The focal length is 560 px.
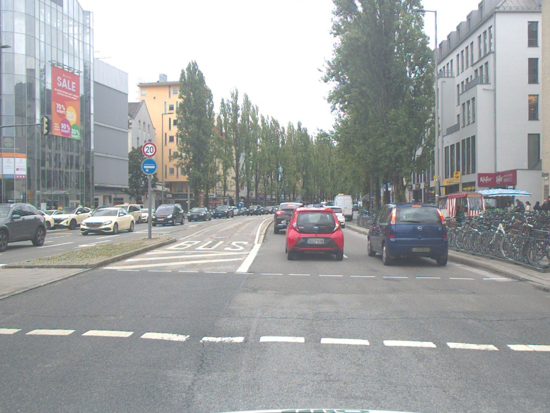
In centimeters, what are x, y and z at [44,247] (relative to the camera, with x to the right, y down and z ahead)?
(-939, 158, 2300)

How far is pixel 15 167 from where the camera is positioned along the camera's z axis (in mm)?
53365

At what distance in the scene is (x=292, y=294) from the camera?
9609mm

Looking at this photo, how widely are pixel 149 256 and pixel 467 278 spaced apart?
31.2ft

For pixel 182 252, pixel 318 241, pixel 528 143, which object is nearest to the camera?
pixel 318 241

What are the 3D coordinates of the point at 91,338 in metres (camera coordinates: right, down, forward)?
(-2.14, 1.47, 6.59)

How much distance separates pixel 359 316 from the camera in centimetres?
778

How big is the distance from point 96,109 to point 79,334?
7356cm

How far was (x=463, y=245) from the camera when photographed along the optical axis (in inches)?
699

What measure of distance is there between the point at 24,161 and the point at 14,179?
1.82 meters

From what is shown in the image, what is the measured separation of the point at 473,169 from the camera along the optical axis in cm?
5473

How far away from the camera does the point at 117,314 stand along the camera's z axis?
805 cm

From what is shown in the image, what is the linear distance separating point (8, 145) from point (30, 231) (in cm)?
3544

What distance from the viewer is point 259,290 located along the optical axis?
1023 cm

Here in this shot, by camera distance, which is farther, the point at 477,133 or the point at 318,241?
the point at 477,133

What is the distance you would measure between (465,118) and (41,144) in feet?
140

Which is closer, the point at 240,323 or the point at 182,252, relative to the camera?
the point at 240,323

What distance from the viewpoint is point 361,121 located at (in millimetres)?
51626

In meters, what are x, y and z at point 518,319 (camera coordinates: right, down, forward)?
(3.34, 1.47, 7.50)

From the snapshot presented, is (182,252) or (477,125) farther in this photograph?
(477,125)

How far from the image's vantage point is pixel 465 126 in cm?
5611

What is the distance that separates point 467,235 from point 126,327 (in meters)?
12.6

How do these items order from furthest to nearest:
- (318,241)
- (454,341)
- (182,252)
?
(182,252)
(318,241)
(454,341)
